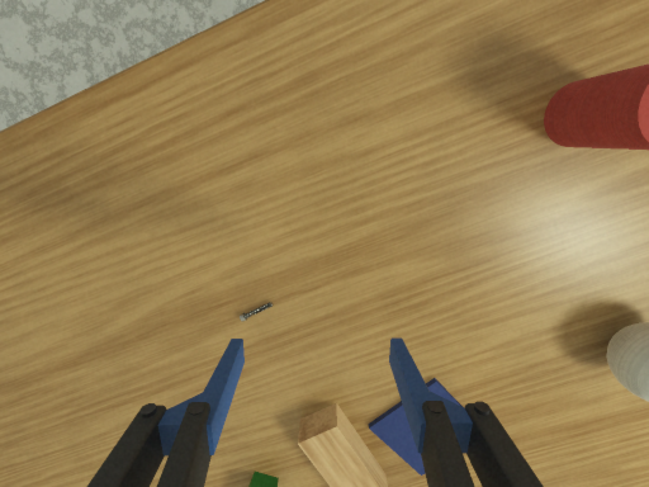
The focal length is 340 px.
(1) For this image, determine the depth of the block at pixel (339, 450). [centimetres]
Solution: 27.6 centimetres or so.
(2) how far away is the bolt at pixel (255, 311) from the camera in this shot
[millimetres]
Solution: Somewhere near 263 millimetres.
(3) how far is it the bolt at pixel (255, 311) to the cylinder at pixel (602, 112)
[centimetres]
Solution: Around 24.8 centimetres.
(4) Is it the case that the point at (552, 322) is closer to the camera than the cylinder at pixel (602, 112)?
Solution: no
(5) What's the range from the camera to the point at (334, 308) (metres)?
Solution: About 0.266 metres from the camera.
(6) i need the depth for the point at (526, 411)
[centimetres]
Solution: Somewhere near 29.1 centimetres.
